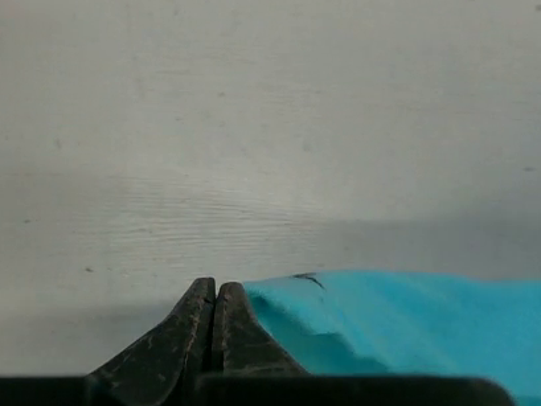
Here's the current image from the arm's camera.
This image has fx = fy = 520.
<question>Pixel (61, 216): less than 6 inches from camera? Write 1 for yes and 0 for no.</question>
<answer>0</answer>
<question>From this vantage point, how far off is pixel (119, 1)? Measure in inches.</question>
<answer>I'd say 13.6 inches.</answer>
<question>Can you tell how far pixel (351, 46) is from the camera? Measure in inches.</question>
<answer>That's 15.6 inches.</answer>
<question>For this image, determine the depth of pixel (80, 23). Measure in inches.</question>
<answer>Approximately 13.2 inches.</answer>
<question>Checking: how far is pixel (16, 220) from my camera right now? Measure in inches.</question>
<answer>Pixel (16, 220) sits about 12.1 inches away.</answer>
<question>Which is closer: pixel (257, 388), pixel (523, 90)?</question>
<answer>It's pixel (257, 388).</answer>
